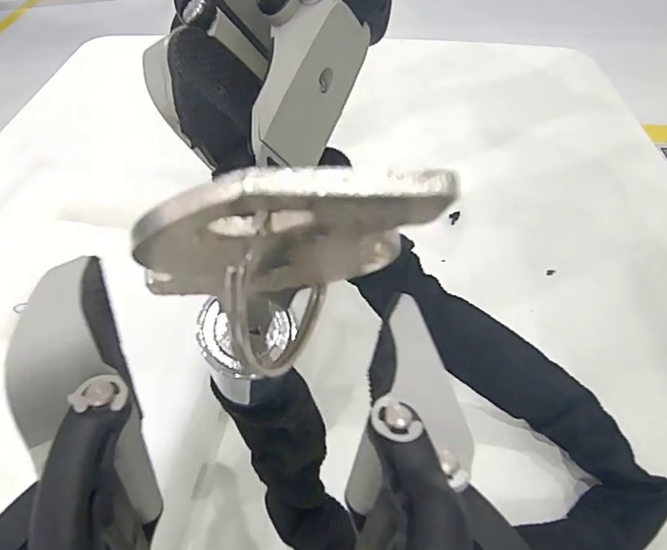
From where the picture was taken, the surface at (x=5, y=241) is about 10.8 inches away.
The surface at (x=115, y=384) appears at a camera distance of 3.1 inches.
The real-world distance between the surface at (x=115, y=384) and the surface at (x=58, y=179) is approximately 12.0 inches.
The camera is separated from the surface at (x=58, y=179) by 12.6 inches.
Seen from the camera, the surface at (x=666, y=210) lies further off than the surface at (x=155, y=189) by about 2.7 inches.
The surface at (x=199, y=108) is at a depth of 4.8 inches.
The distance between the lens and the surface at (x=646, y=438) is 10.0 inches.
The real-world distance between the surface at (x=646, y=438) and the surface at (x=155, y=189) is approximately 12.6 inches.
